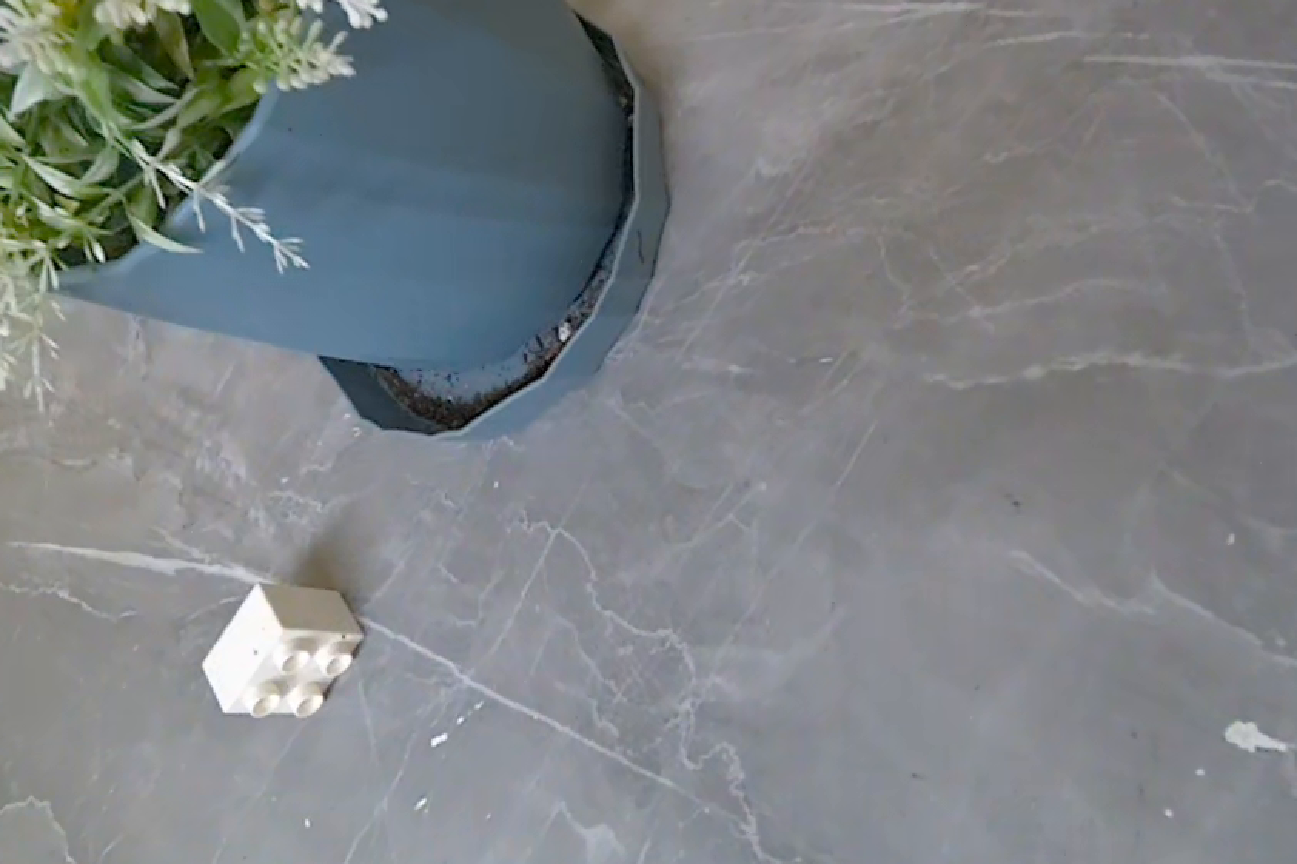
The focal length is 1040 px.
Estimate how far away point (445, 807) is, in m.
0.299
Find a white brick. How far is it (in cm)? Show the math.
Position in the image: (284, 673)
Endpoints: (231, 619), (330, 684)
Span in the image = √((330 - 231)² + (684 - 619)²) = 118 px
Actual span ≈ 3.7 cm
Distance from the camera = focal length × actual span / span in the image = 1040 × 3.7 / 118 = 32.6 cm
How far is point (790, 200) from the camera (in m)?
0.285
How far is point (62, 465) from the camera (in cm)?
45.2
